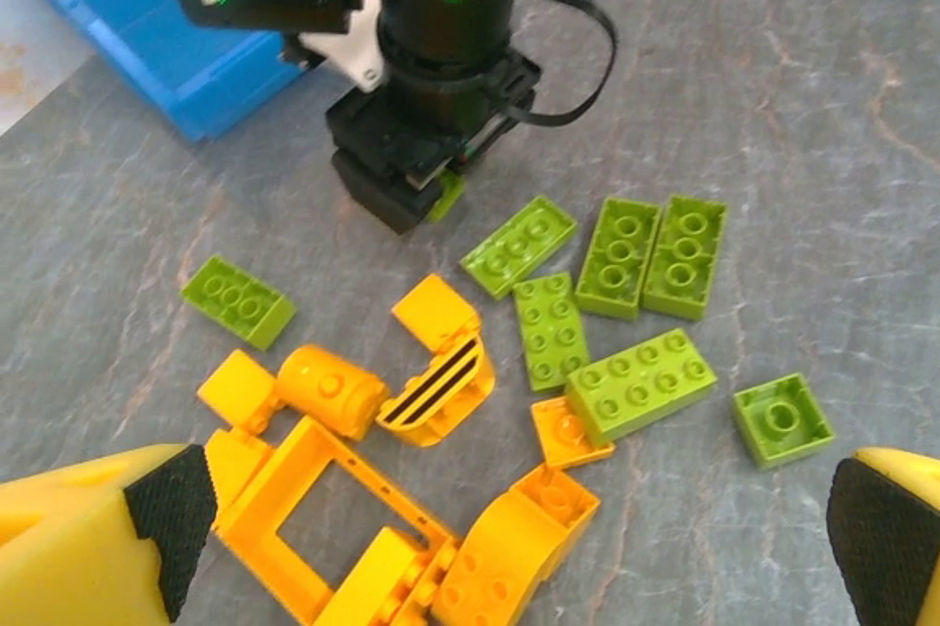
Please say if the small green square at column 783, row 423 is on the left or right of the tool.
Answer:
right
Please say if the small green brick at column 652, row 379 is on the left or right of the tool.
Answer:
right
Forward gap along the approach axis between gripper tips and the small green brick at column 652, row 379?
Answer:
173 mm
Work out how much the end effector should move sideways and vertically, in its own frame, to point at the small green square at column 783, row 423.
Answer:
120 mm to the right, 130 mm down
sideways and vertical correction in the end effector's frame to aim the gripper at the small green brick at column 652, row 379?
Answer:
62 mm to the right, 118 mm down
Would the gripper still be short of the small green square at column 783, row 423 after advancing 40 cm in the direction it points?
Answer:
no
